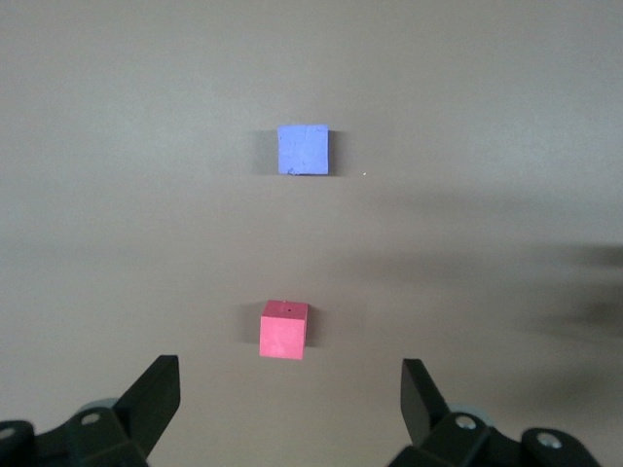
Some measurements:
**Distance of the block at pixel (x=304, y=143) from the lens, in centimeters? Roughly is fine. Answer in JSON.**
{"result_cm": 46}

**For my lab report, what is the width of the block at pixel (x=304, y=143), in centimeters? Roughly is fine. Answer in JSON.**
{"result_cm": 6}

